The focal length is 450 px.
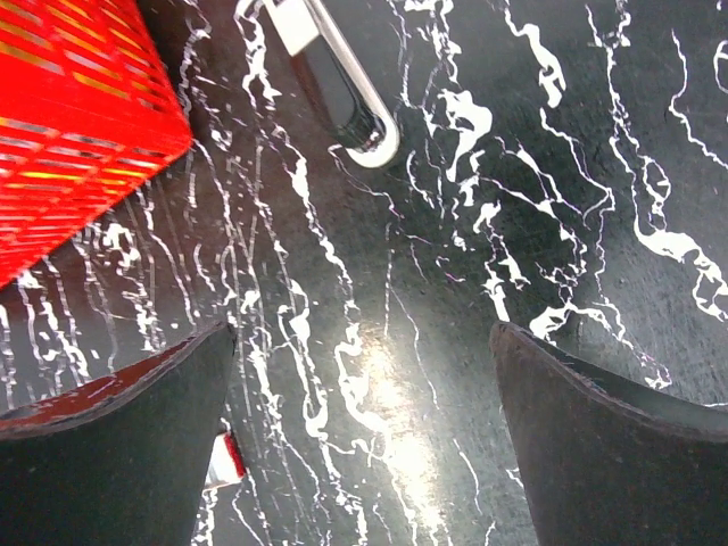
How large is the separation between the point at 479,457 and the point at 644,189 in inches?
7.75

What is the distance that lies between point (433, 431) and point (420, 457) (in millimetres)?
23

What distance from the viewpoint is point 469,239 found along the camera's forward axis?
0.953 feet

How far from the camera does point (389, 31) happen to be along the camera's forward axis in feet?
0.979

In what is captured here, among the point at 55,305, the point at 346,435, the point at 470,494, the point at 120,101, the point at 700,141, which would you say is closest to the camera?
the point at 700,141

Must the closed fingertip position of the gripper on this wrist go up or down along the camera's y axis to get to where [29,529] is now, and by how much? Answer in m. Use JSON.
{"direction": "down", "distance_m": 0.016}

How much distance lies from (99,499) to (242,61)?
337 millimetres

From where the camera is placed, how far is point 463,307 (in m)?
0.295

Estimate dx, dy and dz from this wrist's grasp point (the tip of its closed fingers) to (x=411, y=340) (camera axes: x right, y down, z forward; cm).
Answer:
(3.1, 2.4, 16.0)

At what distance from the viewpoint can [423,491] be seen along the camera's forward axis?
1.030 feet

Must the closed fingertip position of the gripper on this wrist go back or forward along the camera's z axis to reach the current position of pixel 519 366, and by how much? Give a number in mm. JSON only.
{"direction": "back", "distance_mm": 26}

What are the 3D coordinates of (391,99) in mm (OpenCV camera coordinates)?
(16, -121, 301)

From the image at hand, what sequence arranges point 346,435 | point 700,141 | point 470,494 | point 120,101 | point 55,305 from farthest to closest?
point 55,305 → point 346,435 → point 470,494 → point 120,101 → point 700,141

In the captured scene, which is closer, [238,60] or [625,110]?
[625,110]

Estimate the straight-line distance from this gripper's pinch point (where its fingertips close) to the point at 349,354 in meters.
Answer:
0.180

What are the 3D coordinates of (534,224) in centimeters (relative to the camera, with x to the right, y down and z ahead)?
(10.3, -3.3, 27.6)

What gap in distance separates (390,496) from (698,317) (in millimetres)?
231

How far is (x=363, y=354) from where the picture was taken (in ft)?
1.055

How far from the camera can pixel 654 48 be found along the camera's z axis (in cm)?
24.8

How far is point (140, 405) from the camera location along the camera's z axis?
0.088 meters

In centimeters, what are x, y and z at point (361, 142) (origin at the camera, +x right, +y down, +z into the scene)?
(-0.4, -8.1, 26.6)

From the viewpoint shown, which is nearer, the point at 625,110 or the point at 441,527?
the point at 625,110

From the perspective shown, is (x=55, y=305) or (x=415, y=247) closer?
(x=415, y=247)

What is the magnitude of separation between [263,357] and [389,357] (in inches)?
4.11

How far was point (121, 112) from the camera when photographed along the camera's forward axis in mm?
275

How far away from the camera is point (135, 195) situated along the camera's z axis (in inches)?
15.12

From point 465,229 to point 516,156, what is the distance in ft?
0.179
